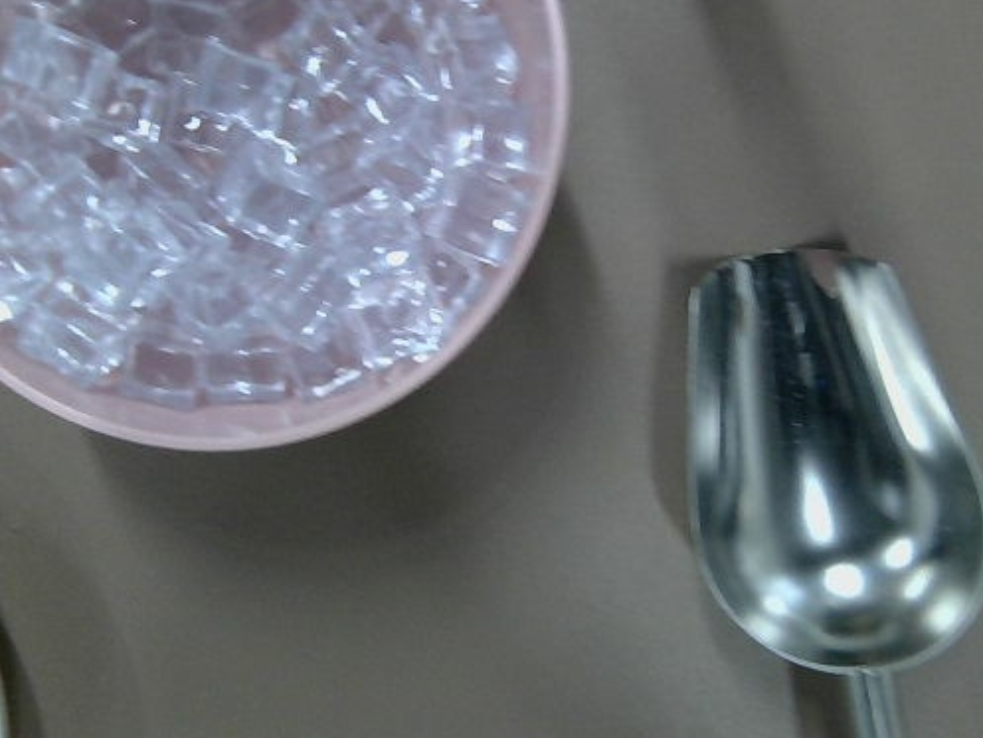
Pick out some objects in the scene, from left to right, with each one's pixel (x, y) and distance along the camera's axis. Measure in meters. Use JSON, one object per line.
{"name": "clear ice cube", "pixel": [68, 70], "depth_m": 0.292}
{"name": "clear ice cube", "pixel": [84, 343], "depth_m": 0.271}
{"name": "clear ice cube", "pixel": [131, 111], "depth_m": 0.298}
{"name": "clear ice cube", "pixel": [163, 369], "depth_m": 0.276}
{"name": "clear ice cube", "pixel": [228, 84], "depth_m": 0.303}
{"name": "clear ice cube", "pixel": [252, 370], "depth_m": 0.281}
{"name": "clear ice cube", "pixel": [331, 359], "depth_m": 0.281}
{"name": "clear ice cube", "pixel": [483, 216], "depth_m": 0.275}

